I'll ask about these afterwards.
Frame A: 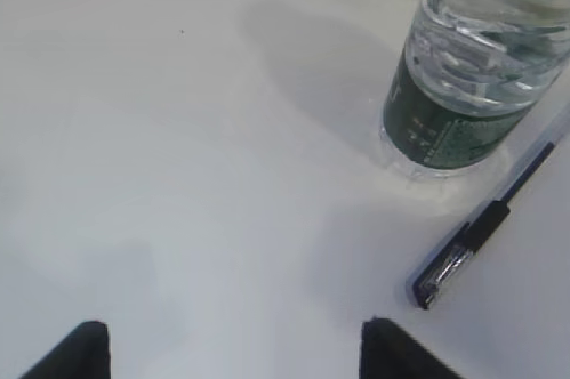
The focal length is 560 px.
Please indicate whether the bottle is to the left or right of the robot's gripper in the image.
right

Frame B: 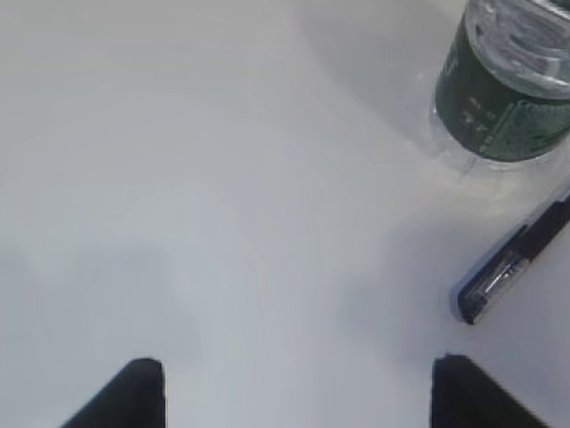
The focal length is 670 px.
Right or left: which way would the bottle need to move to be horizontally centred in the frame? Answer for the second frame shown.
left

